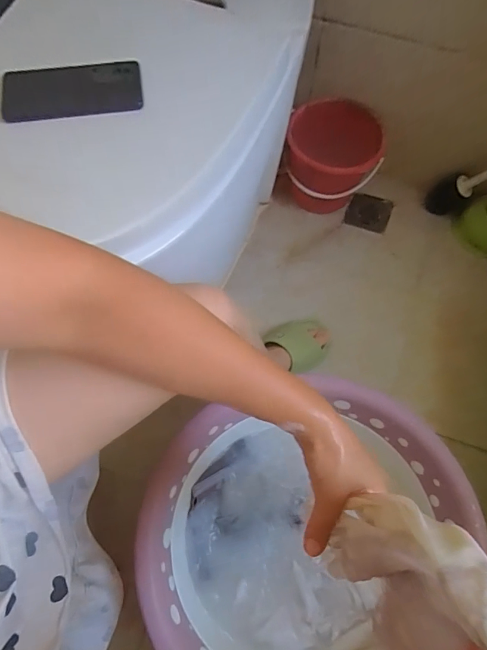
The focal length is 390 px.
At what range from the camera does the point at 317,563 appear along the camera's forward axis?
0.620 m

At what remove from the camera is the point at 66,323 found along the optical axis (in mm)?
248

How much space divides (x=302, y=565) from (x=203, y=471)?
0.233 metres

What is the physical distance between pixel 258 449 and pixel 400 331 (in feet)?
1.456

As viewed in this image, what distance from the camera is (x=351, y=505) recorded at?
302 millimetres

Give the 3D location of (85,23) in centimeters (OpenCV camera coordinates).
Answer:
(-21.9, -40.8, 60.2)

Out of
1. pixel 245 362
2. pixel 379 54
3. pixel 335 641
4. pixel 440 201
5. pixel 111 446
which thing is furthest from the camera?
pixel 440 201

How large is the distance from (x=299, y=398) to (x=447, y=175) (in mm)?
942

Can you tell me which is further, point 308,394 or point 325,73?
point 325,73

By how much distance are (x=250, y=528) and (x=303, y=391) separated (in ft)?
1.471

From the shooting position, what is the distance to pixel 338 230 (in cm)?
99.3

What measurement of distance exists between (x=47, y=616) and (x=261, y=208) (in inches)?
35.97

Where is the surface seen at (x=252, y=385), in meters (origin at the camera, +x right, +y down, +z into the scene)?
(0.007, 0.049, 0.295)

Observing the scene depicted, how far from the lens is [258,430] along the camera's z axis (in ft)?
2.301

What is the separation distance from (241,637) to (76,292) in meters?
0.610

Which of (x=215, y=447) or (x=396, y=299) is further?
(x=396, y=299)

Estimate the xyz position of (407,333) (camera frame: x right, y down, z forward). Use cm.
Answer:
(37.4, 2.7, 89.4)

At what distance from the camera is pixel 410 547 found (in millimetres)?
219

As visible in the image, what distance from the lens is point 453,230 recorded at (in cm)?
99.3

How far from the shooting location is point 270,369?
0.971 feet

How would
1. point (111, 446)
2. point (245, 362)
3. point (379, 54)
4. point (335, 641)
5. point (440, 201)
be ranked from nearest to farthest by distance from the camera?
point (245, 362), point (335, 641), point (111, 446), point (379, 54), point (440, 201)

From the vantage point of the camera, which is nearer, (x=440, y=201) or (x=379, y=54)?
(x=379, y=54)

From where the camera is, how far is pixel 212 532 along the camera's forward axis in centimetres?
62.5
